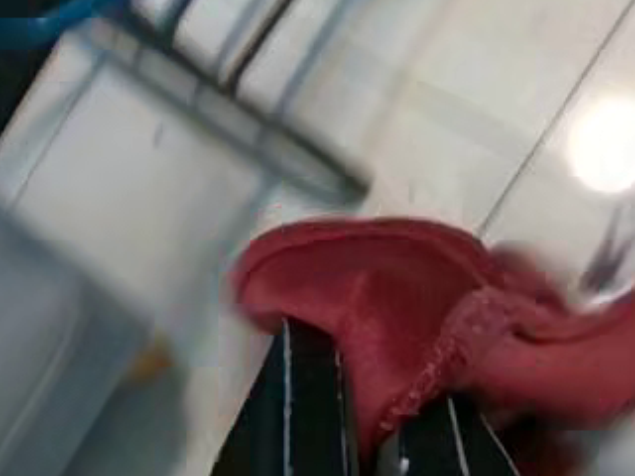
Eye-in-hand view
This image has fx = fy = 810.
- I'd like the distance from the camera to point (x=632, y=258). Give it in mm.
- 834 millimetres
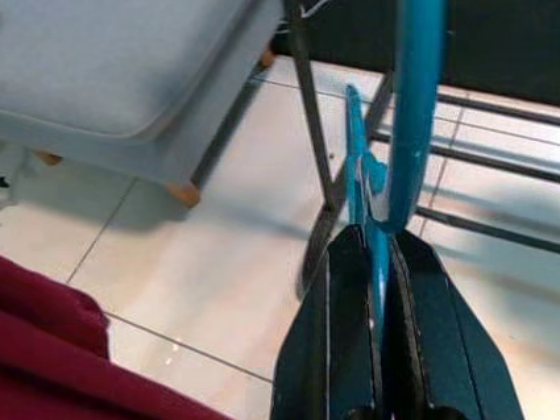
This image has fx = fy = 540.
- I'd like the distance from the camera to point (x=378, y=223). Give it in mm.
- 73 millimetres
